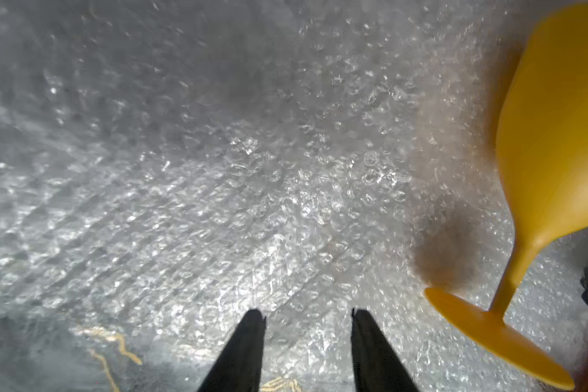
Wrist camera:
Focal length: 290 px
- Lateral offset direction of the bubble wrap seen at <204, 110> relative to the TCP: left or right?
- Left, no doubt.
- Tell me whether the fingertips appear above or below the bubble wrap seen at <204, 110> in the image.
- The fingertips appear below the bubble wrap seen at <204, 110> in the image.
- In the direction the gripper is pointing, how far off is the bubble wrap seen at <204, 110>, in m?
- Something like 0.068 m.
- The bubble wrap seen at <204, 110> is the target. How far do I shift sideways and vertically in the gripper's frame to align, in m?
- Move the gripper 0.050 m left and 0.051 m up.
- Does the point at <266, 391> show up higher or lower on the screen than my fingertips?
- The point at <266, 391> is lower in the image.
